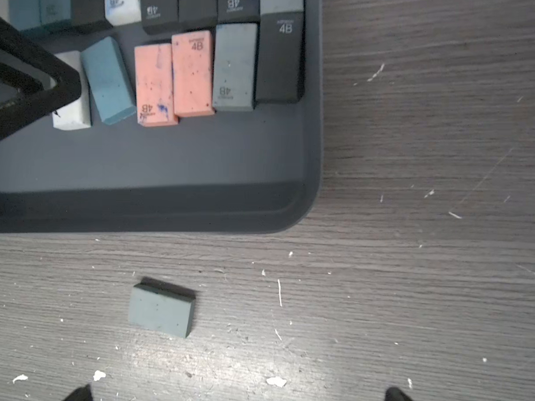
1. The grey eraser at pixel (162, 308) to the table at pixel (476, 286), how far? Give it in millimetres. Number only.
194
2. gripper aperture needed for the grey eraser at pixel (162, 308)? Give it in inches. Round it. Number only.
1
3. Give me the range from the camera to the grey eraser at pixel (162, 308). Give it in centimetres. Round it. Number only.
21
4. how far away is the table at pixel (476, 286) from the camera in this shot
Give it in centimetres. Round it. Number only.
17
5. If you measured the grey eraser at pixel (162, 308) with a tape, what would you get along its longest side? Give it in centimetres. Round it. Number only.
5
